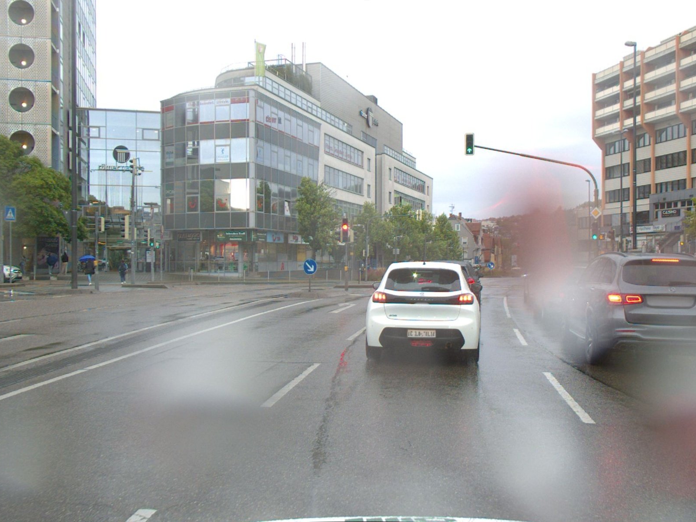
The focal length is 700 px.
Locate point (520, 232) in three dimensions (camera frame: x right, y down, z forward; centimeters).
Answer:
(1525, -243, 6183)

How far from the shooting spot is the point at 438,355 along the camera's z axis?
979cm

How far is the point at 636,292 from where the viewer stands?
9466mm

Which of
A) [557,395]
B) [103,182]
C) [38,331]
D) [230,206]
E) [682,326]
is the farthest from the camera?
[103,182]

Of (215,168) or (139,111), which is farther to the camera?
(139,111)

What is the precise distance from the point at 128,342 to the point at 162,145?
197ft

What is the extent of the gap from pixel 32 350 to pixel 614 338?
28.0ft

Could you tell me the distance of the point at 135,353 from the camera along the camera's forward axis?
10685mm

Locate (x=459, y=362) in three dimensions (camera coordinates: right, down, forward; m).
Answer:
(1.59, 1.39, 10.01)

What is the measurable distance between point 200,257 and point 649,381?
239 ft

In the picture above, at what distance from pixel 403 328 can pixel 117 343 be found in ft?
16.6

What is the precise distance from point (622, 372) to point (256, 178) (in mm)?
56501

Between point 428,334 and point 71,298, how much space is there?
16.8 meters

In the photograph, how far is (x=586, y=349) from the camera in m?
9.88

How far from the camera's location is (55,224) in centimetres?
5303

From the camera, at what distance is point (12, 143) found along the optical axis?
5413cm

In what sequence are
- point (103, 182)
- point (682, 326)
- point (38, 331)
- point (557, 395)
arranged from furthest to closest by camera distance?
point (103, 182) → point (38, 331) → point (682, 326) → point (557, 395)

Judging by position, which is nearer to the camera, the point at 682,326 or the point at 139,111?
the point at 682,326

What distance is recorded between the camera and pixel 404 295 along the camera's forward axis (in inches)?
390

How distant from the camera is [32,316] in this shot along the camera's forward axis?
16.5 meters

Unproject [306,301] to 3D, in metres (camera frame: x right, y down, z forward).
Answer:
(-1.39, 1.28, 23.39)

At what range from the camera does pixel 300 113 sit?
74915 millimetres

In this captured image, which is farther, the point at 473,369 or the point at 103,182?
the point at 103,182
